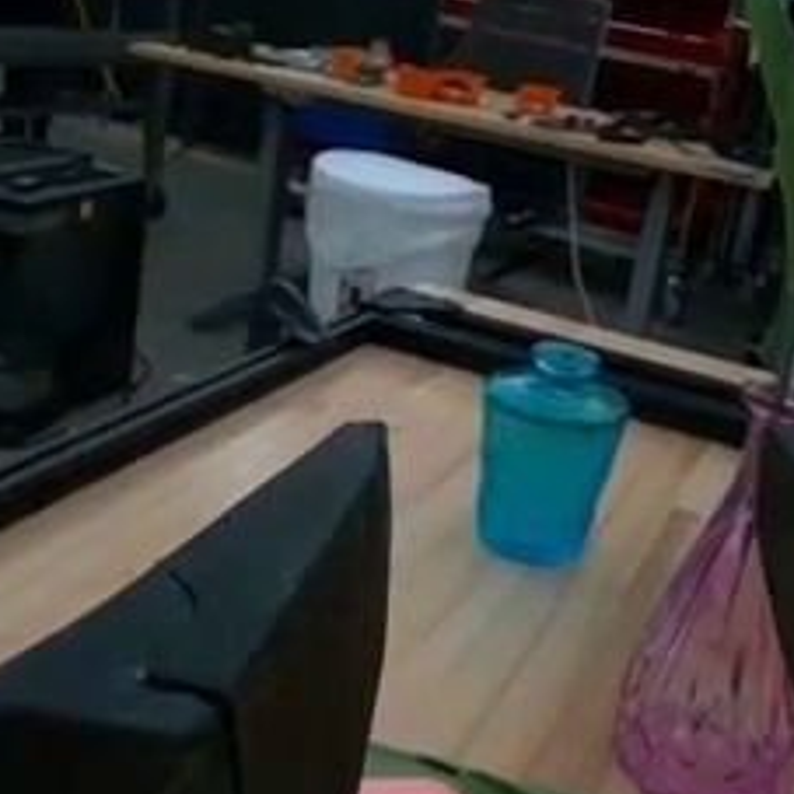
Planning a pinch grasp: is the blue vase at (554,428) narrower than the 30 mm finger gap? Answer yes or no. No
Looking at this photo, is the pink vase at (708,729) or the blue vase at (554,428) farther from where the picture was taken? The blue vase
